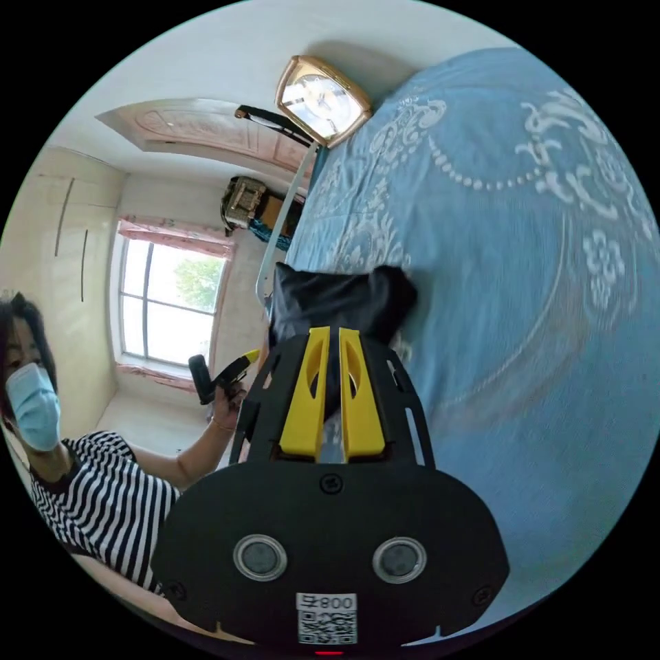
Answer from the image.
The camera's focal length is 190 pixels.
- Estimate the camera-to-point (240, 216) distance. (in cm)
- 182 centimetres from the camera.
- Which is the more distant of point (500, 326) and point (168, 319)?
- point (168, 319)
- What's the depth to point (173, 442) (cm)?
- That's 261 centimetres.
